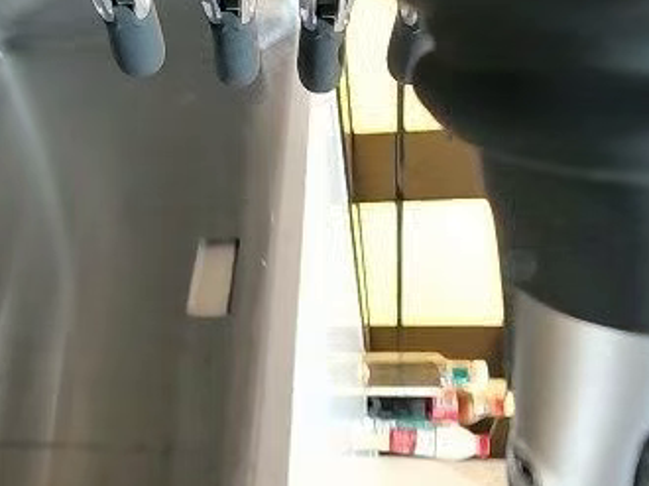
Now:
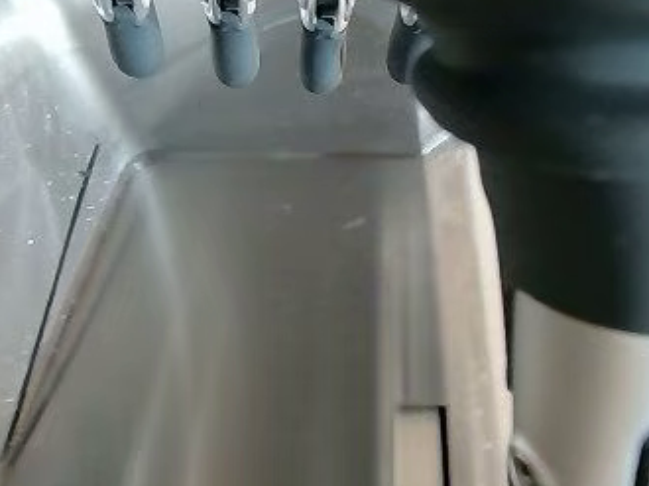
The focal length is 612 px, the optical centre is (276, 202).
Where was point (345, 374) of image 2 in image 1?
[163, 218]
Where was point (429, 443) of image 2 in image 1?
[225, 265]
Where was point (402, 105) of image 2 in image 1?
out of view
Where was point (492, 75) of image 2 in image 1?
on the gripper
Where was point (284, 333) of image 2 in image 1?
[117, 189]
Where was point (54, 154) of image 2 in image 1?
out of view
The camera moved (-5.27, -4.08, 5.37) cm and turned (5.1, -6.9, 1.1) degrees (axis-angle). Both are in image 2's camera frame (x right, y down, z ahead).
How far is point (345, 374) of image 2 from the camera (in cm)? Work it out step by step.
Same point in image 1: (163, 218)
Lens distortion: small
Corrected for the turn = (163, 218) rotated by (-5.1, 6.9, -1.1) degrees = (238, 274)
Shift in x = 238 - 345 = -107 px
Pixels from centre = 238 - 276 = -38 px
Depth = (focal length · move right - pixels from centre · move ahead) / shift = (612 · (-5.27) - (-38) · 5.37) / (-107) = (-3225.24 - (-204.06)) / (-107) = -3021.18 / (-107) = 28.2 cm
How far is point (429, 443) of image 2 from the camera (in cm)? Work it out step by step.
Same point in image 1: (225, 265)
Lens distortion: small
Corrected for the turn = (225, 265) rotated by (-5.1, 6.9, -1.1) degrees = (300, 321)
Shift in x = 300 - 429 = -129 px
Pixels from centre = 300 - 276 = 24 px
Depth = (focal length · move right - pixels from centre · move ahead) / shift = (612 · (-5.27) - 24 · 5.37) / (-129) = (-3225.24 - 128.88) / (-129) = -3354.12 / (-129) = 26.0 cm
